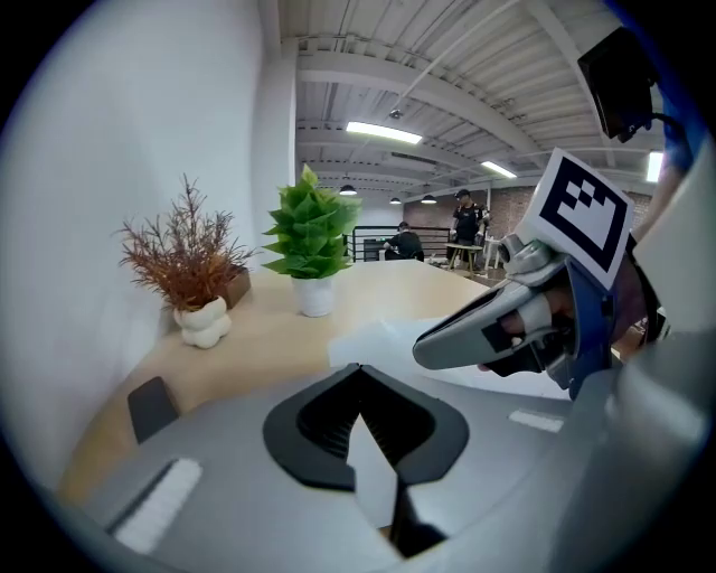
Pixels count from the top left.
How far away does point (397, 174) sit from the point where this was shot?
Looks like 180.6 inches.
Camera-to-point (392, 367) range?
That's 9.3 inches.
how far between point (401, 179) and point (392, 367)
Looks like 232.1 inches.
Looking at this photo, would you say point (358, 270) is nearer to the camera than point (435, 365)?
nope
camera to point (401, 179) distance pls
Point (401, 179) sits about 190.0 inches away.
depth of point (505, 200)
Somewhere near 139.5 inches.
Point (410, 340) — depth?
That's 11.3 inches.
